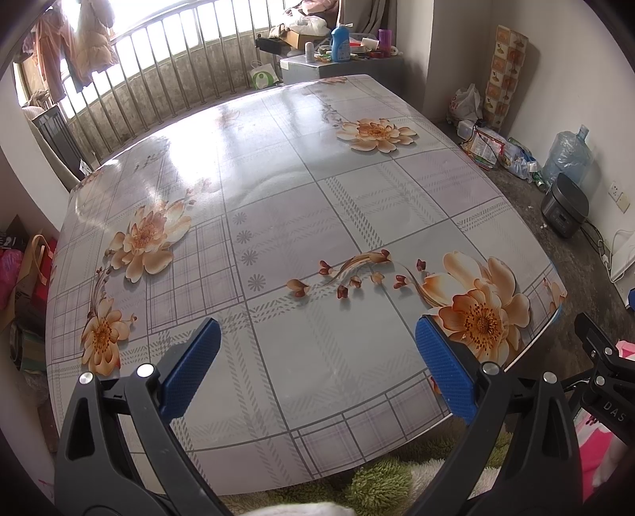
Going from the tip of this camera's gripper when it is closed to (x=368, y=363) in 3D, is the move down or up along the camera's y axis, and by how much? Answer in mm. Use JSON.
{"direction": "down", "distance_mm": 37}

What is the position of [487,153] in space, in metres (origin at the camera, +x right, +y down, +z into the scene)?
(0.893, -0.523, 0.988)

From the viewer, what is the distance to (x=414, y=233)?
7.93 inches

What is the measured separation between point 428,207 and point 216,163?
0.26 m

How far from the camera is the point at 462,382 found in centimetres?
6.1

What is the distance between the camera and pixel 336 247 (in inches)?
7.80

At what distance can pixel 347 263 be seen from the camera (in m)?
0.19

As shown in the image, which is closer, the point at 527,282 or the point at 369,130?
the point at 527,282

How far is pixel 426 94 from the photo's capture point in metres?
1.08

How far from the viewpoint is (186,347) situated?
0.252 ft

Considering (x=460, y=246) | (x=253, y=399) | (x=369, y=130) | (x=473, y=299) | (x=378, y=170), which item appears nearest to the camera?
(x=253, y=399)

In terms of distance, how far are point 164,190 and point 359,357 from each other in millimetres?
298

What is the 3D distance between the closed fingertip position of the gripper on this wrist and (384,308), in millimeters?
58

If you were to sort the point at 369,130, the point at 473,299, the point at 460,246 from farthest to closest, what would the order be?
the point at 369,130 → the point at 460,246 → the point at 473,299

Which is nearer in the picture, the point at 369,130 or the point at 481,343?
the point at 481,343

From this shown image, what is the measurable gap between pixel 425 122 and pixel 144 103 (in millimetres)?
2363

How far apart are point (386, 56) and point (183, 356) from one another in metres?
1.41

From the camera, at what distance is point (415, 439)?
0.11 m

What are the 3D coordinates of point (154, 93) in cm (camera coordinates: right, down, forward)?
(-147.1, -141.1, 144.2)

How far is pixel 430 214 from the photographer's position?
213 mm

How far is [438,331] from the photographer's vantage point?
0.09 meters

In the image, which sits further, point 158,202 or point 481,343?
point 158,202

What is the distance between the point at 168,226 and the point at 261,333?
0.542ft

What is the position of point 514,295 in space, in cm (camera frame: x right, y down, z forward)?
(16.7, 3.7, 15.6)

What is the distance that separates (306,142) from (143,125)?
233.7cm

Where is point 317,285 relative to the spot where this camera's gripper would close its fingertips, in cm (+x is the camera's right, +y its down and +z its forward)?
(-0.1, -1.0, 4.9)

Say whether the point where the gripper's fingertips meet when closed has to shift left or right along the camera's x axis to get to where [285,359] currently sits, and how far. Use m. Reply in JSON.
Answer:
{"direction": "left", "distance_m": 0.022}
